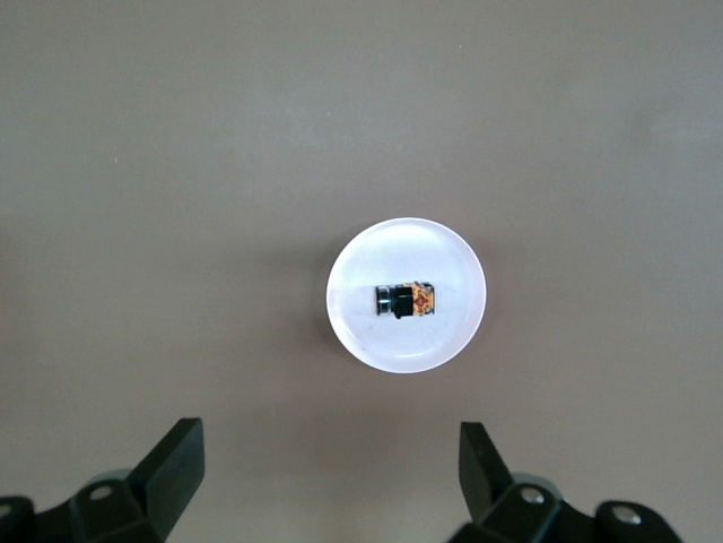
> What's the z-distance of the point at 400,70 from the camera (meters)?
0.478
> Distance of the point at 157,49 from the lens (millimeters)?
463
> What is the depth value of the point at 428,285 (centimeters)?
50.5
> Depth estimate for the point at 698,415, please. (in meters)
0.574
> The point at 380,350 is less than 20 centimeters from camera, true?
nope
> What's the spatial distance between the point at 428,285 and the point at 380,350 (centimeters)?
10.0
